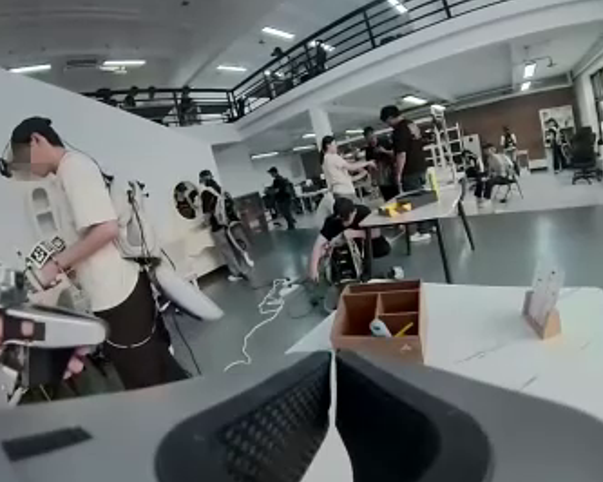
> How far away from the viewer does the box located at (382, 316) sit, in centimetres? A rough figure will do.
The camera is 56cm from the box located at (382, 316).
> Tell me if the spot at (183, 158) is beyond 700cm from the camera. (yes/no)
No
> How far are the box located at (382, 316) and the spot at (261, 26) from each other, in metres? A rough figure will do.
Looks like 6.17m.
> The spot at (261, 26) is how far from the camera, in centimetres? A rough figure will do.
Its depth is about 466cm.
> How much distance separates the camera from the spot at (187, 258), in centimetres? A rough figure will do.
The spot at (187, 258) sits about 341cm away.
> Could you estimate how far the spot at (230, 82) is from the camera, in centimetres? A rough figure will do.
The camera is 579cm from the spot at (230, 82).
